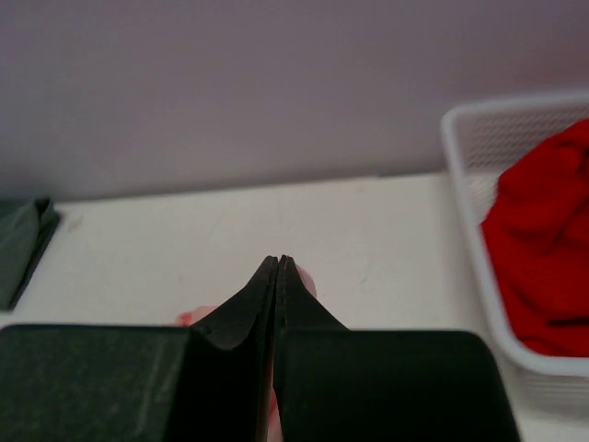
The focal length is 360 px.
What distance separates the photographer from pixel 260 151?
55.5cm

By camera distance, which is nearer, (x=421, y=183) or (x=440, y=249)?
(x=440, y=249)

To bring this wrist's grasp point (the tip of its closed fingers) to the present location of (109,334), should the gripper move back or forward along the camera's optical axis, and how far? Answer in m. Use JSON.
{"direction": "back", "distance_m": 0.116}

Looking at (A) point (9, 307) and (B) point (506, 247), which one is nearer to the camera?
(B) point (506, 247)

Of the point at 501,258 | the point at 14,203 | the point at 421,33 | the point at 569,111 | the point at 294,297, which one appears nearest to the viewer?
the point at 294,297

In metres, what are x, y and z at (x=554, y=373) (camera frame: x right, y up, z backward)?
(0.207, -0.117, -0.284)

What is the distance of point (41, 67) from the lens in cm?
46.2

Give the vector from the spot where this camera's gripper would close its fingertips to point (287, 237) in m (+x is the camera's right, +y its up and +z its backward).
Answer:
(-0.004, 0.001, -0.390)

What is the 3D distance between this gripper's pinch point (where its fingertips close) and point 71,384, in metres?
0.120

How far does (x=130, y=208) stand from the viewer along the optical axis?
2.095 ft

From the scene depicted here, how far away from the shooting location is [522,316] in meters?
0.343

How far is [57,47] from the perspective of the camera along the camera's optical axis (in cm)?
43.8

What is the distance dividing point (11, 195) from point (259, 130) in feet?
1.678

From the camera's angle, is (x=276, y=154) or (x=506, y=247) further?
(x=276, y=154)

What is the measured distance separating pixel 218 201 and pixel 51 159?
0.285 meters

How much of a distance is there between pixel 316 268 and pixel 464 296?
19.0cm

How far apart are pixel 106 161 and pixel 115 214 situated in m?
0.098

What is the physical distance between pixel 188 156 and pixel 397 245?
0.347 m

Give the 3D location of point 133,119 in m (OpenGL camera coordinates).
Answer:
(-0.233, 0.155, -0.519)

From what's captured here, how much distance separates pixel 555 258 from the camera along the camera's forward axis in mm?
367

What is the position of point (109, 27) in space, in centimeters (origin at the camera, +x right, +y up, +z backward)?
(-21.7, 23.3, -41.6)

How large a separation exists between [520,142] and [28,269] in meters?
0.778

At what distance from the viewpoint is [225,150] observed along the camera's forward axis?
1.828ft

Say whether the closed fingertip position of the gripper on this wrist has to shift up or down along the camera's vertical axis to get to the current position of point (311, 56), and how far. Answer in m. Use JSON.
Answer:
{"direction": "up", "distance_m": 0.221}

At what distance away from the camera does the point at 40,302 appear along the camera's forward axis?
552mm

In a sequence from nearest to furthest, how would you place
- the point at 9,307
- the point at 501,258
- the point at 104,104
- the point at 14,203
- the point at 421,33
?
the point at 501,258 < the point at 421,33 < the point at 104,104 < the point at 9,307 < the point at 14,203

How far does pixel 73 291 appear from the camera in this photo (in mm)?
553
